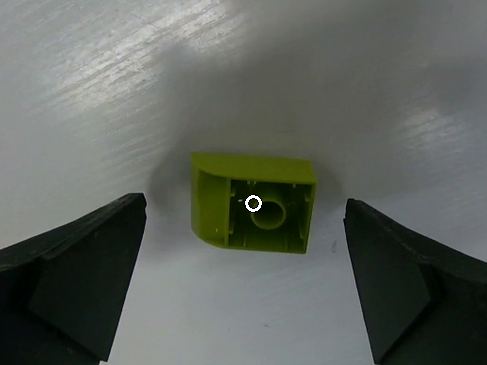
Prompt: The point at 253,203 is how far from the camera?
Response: 134 mm or so.

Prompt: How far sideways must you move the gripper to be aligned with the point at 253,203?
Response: That's 5 mm right.

